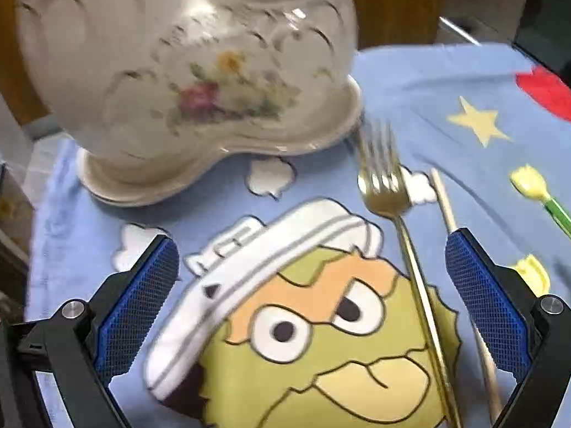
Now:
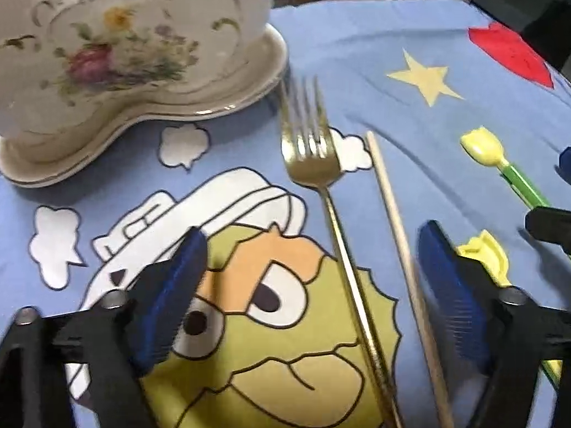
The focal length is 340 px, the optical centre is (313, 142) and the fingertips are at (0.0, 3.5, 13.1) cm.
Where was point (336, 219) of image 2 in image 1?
[410, 244]
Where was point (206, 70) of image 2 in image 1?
[300, 112]
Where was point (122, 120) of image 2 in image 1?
[217, 151]
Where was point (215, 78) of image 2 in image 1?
[306, 119]
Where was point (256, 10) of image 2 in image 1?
[344, 62]
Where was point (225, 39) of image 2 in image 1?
[321, 86]
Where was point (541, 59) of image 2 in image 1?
out of view
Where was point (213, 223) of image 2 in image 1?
[300, 246]
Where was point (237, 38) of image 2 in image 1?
[331, 86]
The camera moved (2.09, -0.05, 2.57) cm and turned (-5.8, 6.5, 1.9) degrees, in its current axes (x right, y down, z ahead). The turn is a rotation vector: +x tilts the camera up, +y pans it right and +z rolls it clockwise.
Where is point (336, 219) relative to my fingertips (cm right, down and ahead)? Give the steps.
Same point in image 1: (410, 244)
Lens distortion: too large to triangulate
Depth by eye ≈ 14.7 cm
Right of the camera = (x − centre x) × depth / focal length = (336 − 313) × 14.7 / 340 = 1.0 cm
Down from the camera = (y − centre y) × depth / focal length = (219 − 142) × 14.7 / 340 = 3.3 cm
From the fingertips = (right, down, depth) − fingertips = (1.0, 3.3, 14.7) − (0.0, 3.5, 13.1) = (1.0, -0.2, 1.6) cm
If I closed now, would that point be between the fingertips? no
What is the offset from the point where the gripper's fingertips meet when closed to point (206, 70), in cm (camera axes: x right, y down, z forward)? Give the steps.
Same point in image 1: (300, 112)
Lens distortion: too large to triangulate
Depth by eye ≈ 14.5 cm
Right of the camera ≈ -4.8 cm
Down from the camera ≈ -3.2 cm
From the fingertips = (right, down, depth) − fingertips = (-4.8, -3.2, 14.5) − (0.0, 3.5, 13.1) = (-4.8, -6.7, 1.4) cm
If I closed now, would that point be between the fingertips? no
